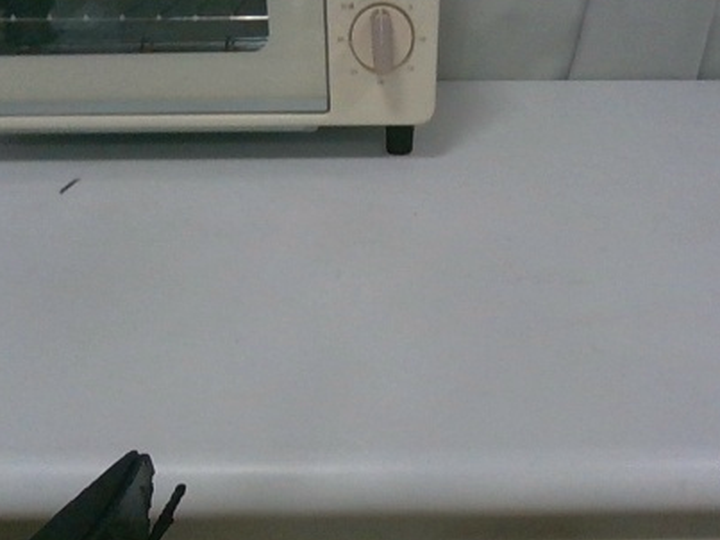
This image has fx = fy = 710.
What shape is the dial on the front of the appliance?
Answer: Round, with a raised bar across it
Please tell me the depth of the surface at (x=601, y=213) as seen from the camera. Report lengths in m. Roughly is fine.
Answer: Close to 0.44 meters.
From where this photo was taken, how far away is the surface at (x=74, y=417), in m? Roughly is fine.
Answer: Depth: 0.28 meters.
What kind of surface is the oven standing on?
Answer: It stands on a plain, smooth, pale grey or white countertop.
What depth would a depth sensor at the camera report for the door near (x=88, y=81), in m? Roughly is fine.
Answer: It's about 0.46 meters away.
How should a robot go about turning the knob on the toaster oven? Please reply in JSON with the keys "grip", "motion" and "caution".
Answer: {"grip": "pinch the raised bar across the middle of the knob from both sides", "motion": "rotate gently about the knob's centre", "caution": "avoid pushing hard enough to slide the oven, and keep clear of surfaces that may be hot"}
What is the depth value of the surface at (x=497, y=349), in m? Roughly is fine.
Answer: Close to 0.32 meters.
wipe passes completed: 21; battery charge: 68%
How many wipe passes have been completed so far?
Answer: 21 wipe passes
